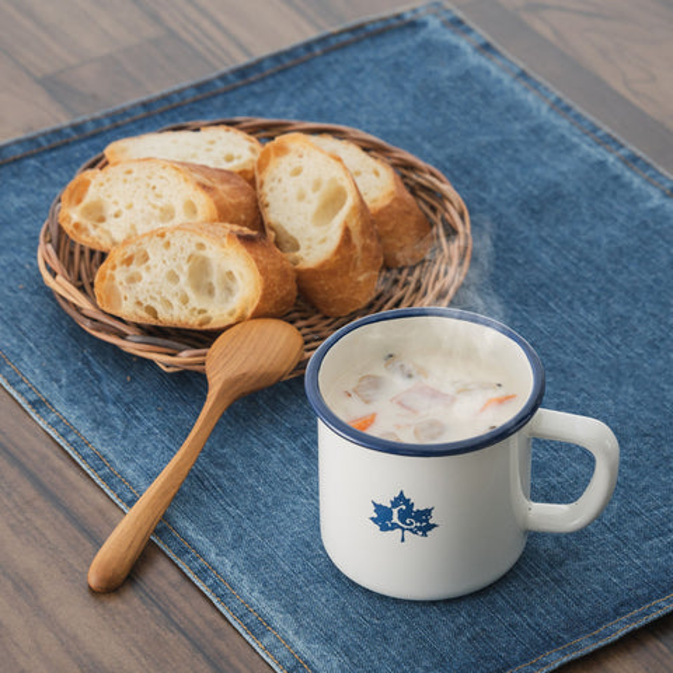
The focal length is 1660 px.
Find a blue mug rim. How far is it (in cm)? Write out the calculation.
Position in the image: (425, 447)
Edge pixels: (304, 389), (543, 389)
Size in pixels = 543 - 304 = 239 px
Real size ≈ 8.4 cm
Distance = focal length × real size / size in pixels = 1660 × 8.4 / 239 = 58.3 cm
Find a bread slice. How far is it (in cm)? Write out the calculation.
Position in the image: (195, 278)
Edge pixels: (94, 281), (293, 275)
Size in pixels = √((293 - 94)² + (281 - 275)²) = 199 px
Real size ≈ 8.7 cm
Distance = focal length × real size / size in pixels = 1660 × 8.7 / 199 = 72.6 cm
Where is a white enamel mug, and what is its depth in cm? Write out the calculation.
Position in the image: (449, 481)
Edge pixels: (393, 310), (480, 588)
Size in pixels = √((480 - 393)² + (588 - 310)²) = 291 px
Real size ≈ 10.6 cm
Distance = focal length × real size / size in pixels = 1660 × 10.6 / 291 = 60.5 cm
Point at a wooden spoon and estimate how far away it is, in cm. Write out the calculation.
Position in the image: (226, 383)
Edge pixels: (94, 590), (279, 321)
Size in pixels = √((279 - 94)² + (590 - 321)²) = 326 px
Real size ≈ 13.6 cm
Distance = focal length × real size / size in pixels = 1660 × 13.6 / 326 = 69.3 cm
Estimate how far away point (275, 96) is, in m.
0.934
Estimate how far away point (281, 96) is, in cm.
93.4
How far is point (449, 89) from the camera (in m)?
0.928
